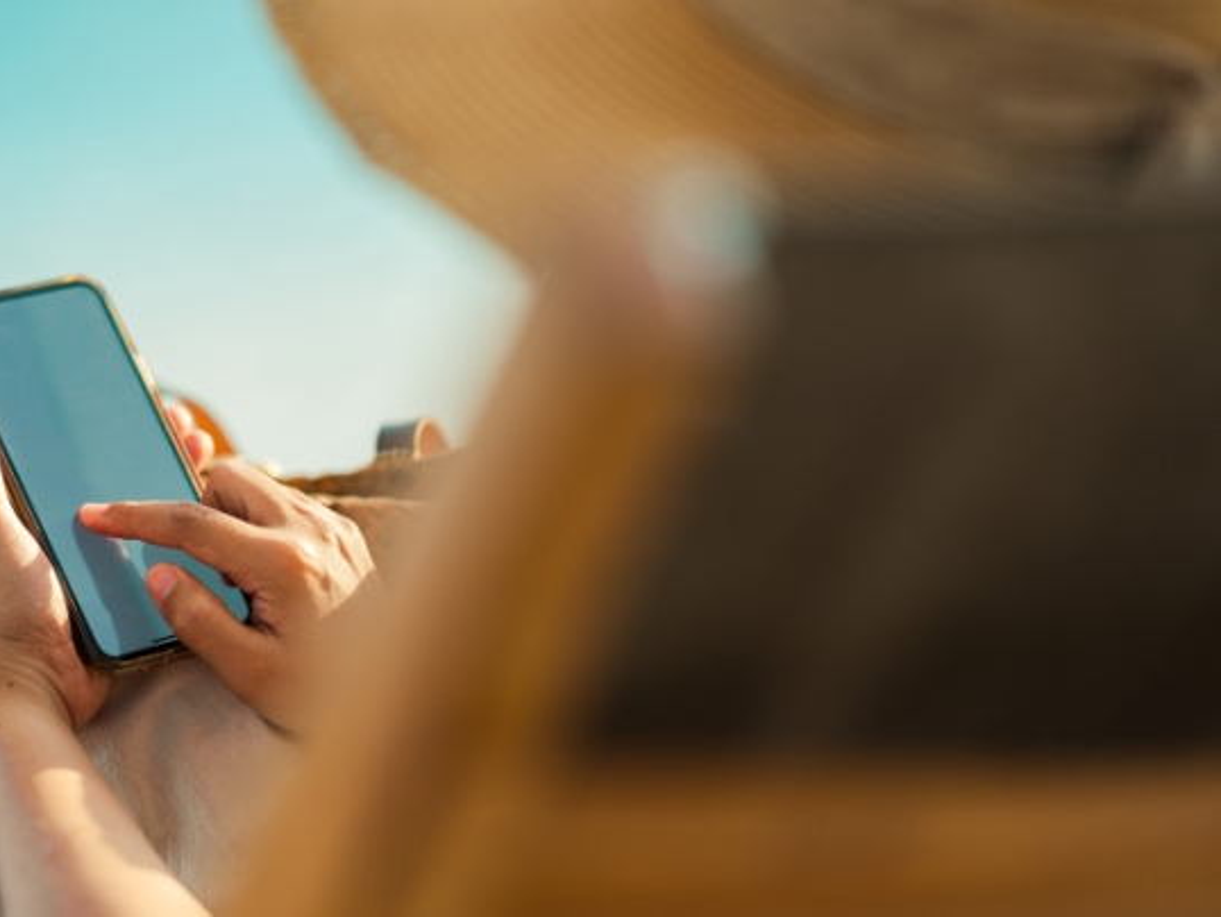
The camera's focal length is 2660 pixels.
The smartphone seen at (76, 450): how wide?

6.3 cm

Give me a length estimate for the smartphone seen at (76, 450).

15.0 cm

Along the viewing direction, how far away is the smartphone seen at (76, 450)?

100.6 cm

